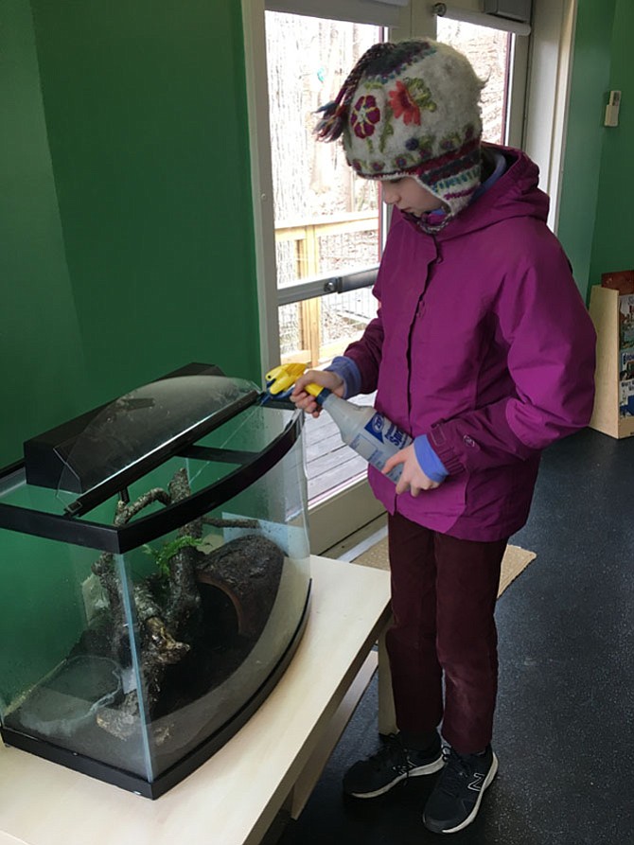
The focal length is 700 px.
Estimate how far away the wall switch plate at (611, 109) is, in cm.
321.3
